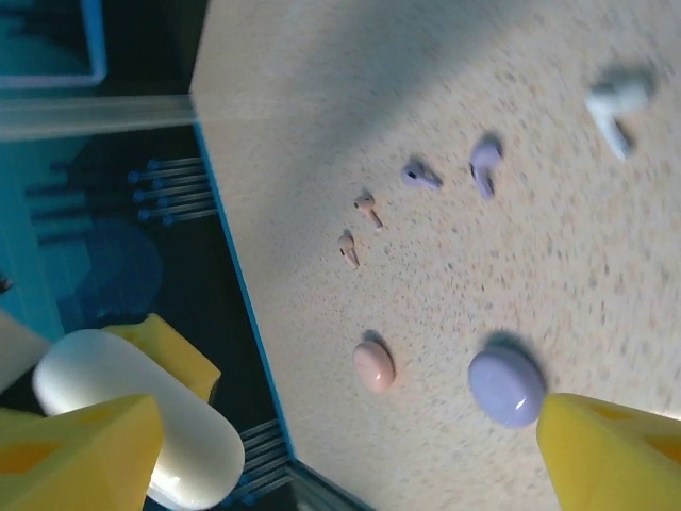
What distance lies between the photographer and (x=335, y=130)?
37.6cm

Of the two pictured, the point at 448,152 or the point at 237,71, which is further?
the point at 237,71

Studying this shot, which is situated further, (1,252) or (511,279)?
(1,252)

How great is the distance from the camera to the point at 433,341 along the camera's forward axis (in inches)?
12.72

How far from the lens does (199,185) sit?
0.830 m

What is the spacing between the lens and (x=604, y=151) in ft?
0.610

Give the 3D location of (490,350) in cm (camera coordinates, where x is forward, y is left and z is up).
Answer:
(25.8, -9.2, -5.6)

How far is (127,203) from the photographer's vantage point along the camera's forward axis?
0.764 meters

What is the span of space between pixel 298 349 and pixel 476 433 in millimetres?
330

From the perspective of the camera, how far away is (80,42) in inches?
23.47

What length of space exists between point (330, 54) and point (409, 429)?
342 mm

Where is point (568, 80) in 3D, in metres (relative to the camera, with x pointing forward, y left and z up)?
(0.192, -0.106, 0.084)

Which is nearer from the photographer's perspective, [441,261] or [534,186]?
[534,186]

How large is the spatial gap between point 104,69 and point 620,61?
2.432ft

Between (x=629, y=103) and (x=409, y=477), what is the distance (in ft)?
1.207

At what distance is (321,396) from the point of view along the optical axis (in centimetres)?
55.6

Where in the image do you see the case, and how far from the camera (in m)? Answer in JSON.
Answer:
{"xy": [197, 445], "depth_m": 0.100}

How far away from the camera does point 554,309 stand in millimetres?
226
